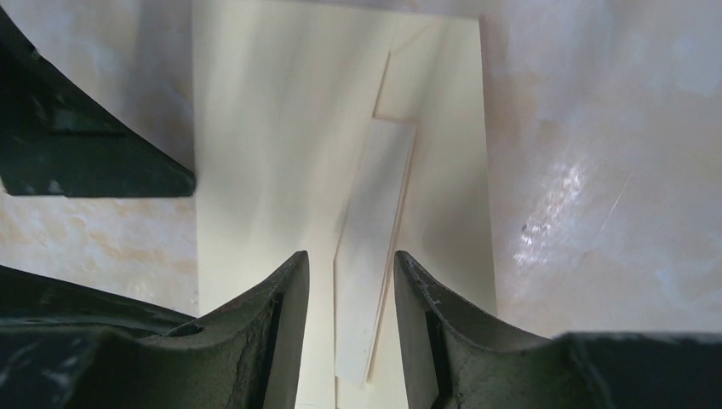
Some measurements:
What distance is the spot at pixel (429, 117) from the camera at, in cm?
approx. 14.6 cm
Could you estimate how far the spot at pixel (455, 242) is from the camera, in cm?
approx. 16.0 cm
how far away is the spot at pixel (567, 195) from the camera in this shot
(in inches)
approx. 5.5 in
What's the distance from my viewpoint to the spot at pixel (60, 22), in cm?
approx. 18.9 cm
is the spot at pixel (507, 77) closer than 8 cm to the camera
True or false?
false
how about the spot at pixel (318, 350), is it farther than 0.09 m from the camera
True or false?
true
